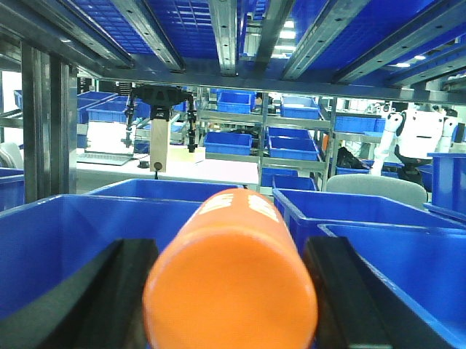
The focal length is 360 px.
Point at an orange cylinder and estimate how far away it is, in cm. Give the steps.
Pixel: (233, 275)
Edge pixels: (151, 268), (306, 268)
Span in the image = 306 - 151 = 155 px
Actual span ~ 4.2 cm
Depth = focal length * actual span / span in the image = 360 * 4.2 / 155 = 9.8 cm
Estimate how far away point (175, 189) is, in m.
1.06
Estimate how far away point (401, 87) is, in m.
0.98
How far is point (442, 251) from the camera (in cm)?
62.2
